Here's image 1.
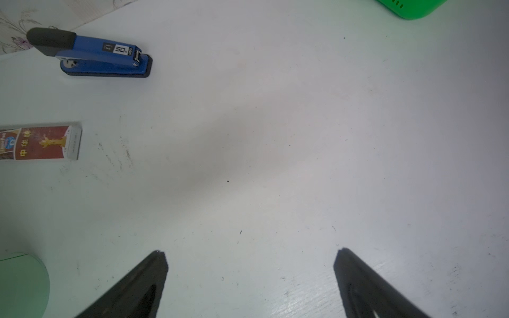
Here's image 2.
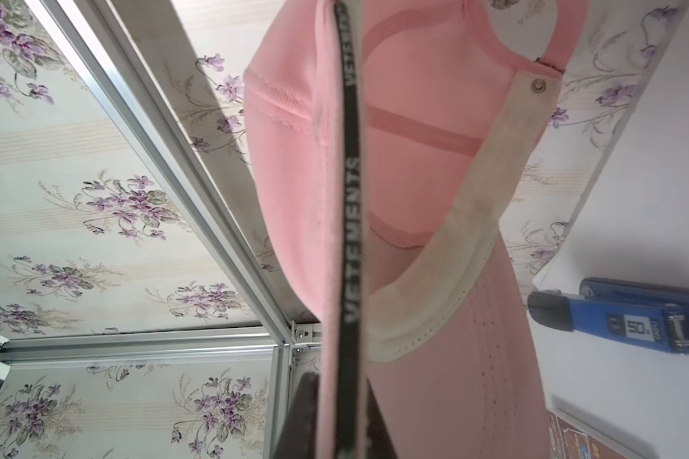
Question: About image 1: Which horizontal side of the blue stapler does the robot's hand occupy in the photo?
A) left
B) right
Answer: B

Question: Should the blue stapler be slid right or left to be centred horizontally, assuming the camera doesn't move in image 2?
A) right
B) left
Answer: B

